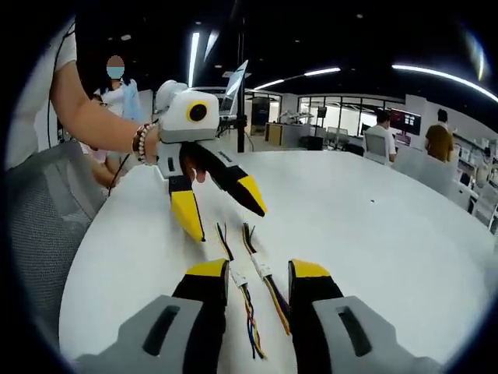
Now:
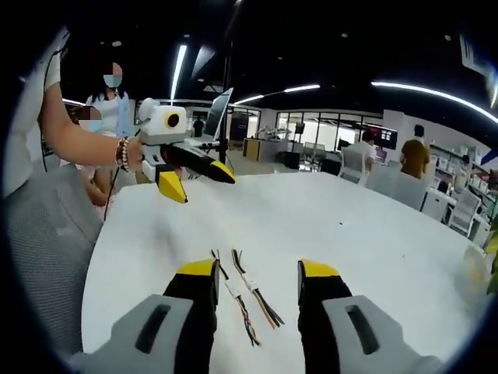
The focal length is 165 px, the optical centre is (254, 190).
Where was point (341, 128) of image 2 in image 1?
[364, 113]
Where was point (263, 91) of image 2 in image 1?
[283, 75]
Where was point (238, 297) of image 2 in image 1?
[243, 285]
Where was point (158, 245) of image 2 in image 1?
[158, 219]
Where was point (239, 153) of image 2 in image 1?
[261, 137]
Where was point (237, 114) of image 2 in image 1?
[258, 100]
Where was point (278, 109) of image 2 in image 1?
[299, 94]
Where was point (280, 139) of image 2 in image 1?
[302, 124]
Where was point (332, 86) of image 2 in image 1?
[352, 70]
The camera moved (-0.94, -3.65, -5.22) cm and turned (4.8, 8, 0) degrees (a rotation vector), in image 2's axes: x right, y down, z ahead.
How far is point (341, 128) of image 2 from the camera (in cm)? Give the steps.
Match in image 1: (364, 113)
Lens distortion: too large to triangulate
Depth by eye ≈ 504.1 cm
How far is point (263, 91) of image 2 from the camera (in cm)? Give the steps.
Match in image 1: (283, 75)
Lens distortion: too large to triangulate
Depth by eye ≈ 488.9 cm
